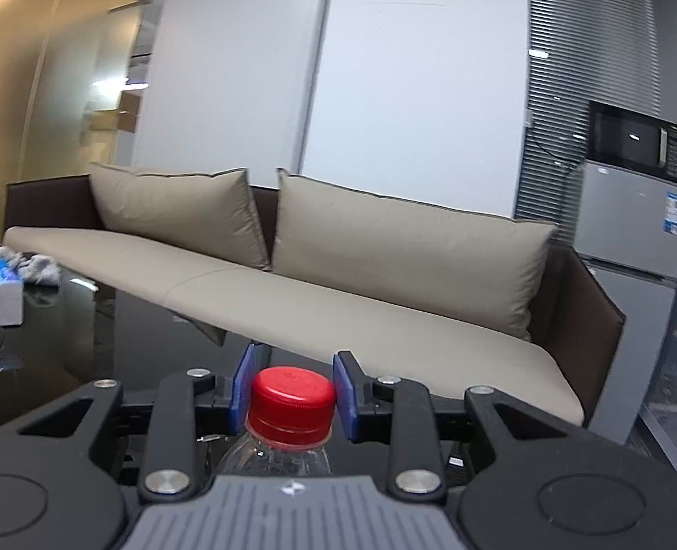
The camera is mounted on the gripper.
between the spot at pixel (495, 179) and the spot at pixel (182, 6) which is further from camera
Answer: the spot at pixel (182, 6)
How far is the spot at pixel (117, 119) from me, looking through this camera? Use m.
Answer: 3.43 metres
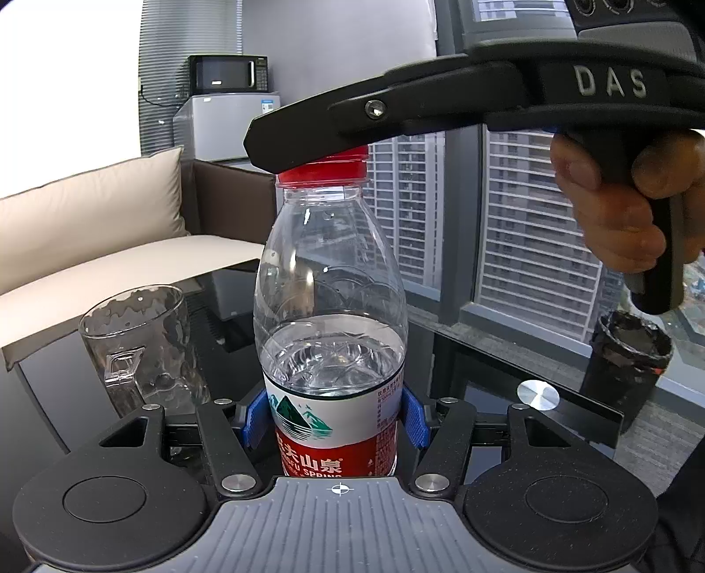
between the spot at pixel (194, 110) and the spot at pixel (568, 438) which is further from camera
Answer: the spot at pixel (194, 110)
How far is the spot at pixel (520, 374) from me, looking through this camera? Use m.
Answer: 0.26 metres
